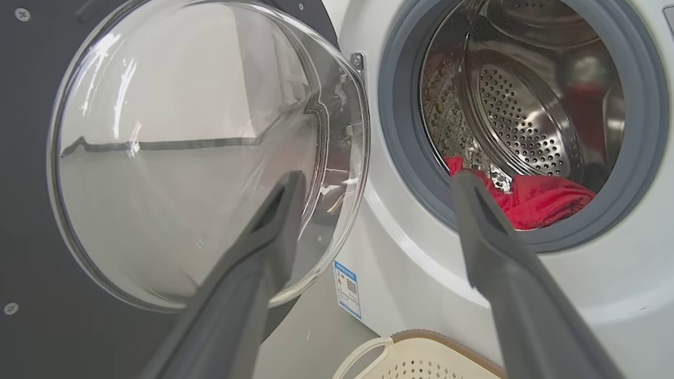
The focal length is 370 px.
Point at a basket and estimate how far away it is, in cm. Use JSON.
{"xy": [426, 365], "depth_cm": 53.7}
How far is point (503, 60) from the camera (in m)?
0.75
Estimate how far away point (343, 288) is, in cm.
70.7
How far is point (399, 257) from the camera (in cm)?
55.9
